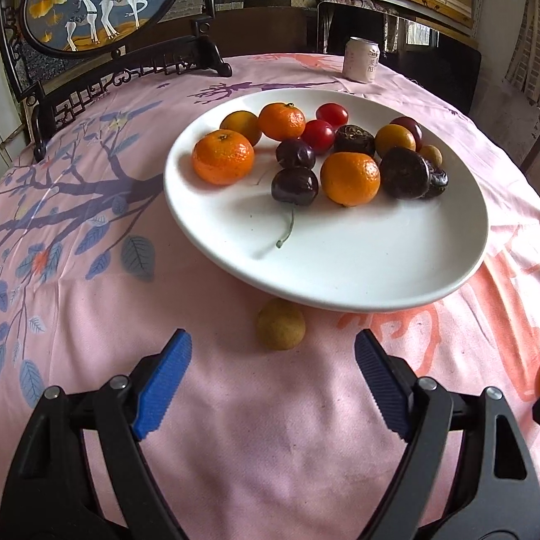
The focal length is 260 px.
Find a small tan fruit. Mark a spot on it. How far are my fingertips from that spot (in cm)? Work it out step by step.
Where the fingertips would meet: pixel (271, 330), depth ≈ 13.1 cm
Small tan fruit: pixel (281, 324), depth ≈ 11.5 cm
Forward = object depth - fingertip depth = 11.5 - 13.1 = -1.6 cm
Right of the fingertips ≈ 0.4 cm
Down from the fingertips ≈ -0.7 cm
Total distance = √(forward² + right² + down²) = √((-1.6)² + 0.4² + (-0.7)²) = 1.8 cm
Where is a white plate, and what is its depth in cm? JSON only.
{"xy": [355, 273], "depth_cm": 14.3}
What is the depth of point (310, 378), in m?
0.119
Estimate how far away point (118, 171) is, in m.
0.211
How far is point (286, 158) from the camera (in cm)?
17.6
